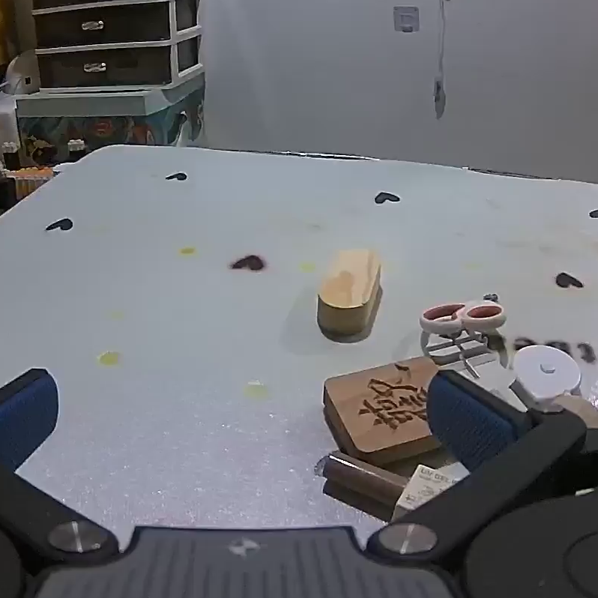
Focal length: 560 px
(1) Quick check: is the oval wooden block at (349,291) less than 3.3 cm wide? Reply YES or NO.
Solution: NO
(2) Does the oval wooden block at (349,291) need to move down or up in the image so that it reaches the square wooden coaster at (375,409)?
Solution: Down
